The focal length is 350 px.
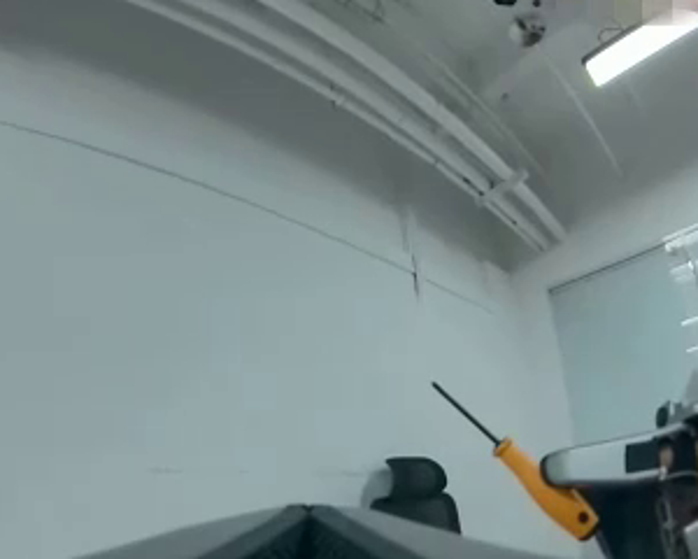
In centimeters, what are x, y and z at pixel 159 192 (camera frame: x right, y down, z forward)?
(-71.3, -35.2, 123.0)

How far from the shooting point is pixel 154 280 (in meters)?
1.09

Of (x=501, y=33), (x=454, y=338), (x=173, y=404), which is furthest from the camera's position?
(x=501, y=33)

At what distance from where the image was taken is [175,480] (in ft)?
2.81

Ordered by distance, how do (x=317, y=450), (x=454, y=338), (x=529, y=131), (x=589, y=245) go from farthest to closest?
(x=529, y=131) > (x=589, y=245) > (x=454, y=338) > (x=317, y=450)

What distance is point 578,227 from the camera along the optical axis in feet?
9.05

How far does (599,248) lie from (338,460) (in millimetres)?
2624

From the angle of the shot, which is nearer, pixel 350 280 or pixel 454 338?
pixel 350 280

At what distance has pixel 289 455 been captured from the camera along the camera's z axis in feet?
3.71

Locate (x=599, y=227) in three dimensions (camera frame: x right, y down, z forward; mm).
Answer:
(2044, -478, 2621)

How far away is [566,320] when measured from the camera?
8.519 ft

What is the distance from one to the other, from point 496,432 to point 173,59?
9.305ft

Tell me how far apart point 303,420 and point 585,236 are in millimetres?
2731

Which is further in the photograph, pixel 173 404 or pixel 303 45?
pixel 303 45

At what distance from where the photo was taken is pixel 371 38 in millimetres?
2185

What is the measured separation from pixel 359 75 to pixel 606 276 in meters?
2.30

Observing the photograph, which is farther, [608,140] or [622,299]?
[608,140]

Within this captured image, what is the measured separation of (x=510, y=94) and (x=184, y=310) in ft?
9.74

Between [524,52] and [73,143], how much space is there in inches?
108.47

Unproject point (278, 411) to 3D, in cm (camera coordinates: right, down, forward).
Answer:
(-25.2, 47.0, 117.6)

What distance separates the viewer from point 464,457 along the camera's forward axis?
5.697 feet

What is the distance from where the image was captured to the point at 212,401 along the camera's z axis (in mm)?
1043

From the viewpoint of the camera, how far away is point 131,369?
36.15 inches
